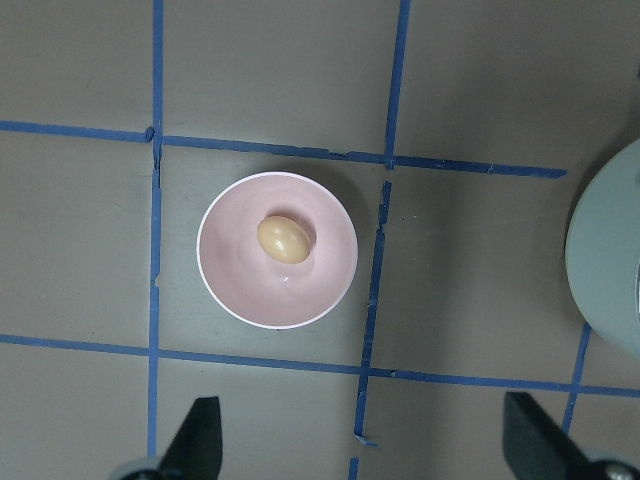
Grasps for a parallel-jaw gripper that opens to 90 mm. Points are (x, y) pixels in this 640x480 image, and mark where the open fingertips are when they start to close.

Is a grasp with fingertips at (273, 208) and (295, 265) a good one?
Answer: Yes

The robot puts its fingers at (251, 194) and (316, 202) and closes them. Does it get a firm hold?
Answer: No

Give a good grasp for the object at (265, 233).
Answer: [[250, 220], [319, 254]]

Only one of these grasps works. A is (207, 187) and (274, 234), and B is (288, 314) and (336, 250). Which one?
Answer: A

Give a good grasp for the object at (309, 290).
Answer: [[201, 207], [266, 240]]

